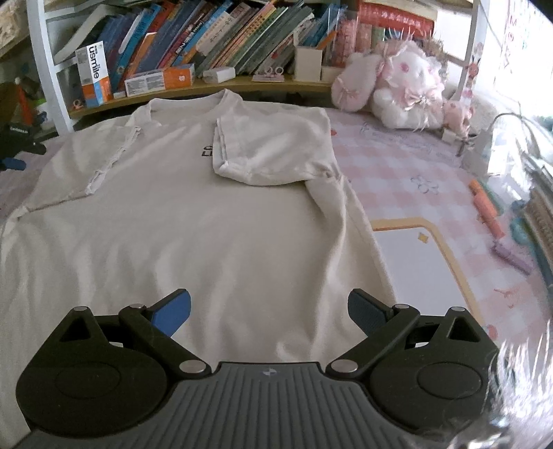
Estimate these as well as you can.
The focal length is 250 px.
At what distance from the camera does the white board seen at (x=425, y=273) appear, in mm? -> 206
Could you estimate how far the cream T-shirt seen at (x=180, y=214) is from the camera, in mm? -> 251
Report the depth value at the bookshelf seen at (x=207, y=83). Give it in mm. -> 450
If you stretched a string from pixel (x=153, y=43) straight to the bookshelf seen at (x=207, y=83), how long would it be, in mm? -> 166
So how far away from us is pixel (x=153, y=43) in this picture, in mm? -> 403
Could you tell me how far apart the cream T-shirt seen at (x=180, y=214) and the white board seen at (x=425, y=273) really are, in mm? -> 247
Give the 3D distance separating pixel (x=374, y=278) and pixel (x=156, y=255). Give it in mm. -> 188
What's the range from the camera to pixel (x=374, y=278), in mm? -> 194
